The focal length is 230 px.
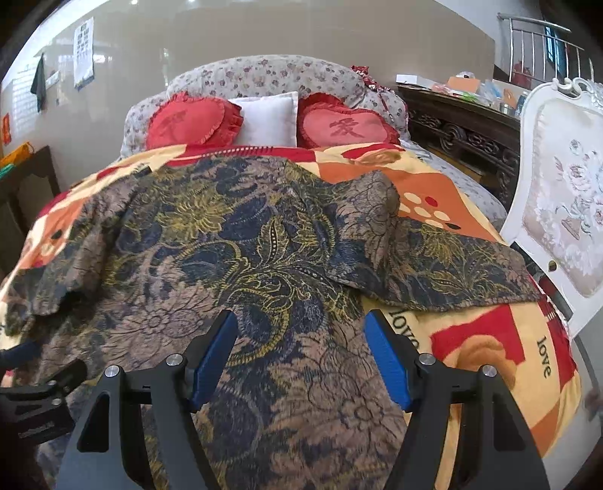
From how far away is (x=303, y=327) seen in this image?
190mm

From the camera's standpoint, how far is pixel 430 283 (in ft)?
0.881

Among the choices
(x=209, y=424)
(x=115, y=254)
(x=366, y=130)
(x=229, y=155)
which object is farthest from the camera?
(x=366, y=130)

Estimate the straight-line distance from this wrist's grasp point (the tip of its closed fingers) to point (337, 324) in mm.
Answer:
74

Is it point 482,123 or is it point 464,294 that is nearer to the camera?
point 464,294

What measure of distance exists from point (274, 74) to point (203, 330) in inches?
39.05

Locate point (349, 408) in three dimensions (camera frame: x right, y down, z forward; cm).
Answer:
(3.4, 11.1, 13.8)

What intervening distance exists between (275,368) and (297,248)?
128 millimetres

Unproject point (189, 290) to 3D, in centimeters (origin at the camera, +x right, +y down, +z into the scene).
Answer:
(-11.3, 3.7, 21.1)

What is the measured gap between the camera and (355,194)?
25.3 centimetres

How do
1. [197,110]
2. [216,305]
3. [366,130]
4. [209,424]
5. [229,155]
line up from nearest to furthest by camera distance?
[209,424]
[216,305]
[229,155]
[197,110]
[366,130]

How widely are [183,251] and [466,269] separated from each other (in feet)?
1.223

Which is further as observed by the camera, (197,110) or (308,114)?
(308,114)

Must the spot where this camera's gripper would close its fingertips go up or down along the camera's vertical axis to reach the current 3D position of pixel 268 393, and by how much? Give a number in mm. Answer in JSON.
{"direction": "down", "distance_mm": 66}

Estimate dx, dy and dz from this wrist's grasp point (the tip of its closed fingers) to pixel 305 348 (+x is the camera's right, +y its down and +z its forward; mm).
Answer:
(1, 40, 47)

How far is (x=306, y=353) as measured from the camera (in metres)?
0.172

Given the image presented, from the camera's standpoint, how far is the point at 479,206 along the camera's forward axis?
1.750ft

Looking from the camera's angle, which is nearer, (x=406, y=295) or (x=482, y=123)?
(x=406, y=295)

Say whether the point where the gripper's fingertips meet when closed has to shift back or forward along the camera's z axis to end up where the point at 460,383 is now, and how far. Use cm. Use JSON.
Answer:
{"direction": "back", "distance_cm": 7.0}

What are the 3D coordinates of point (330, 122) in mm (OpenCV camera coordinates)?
(108, -505, 789)

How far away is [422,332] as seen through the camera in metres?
0.215

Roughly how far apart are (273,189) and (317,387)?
0.775 feet

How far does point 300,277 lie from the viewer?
8.94 inches

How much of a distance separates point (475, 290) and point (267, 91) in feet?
3.164

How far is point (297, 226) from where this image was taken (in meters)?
0.264

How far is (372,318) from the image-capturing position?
107mm

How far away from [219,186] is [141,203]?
13.1 centimetres
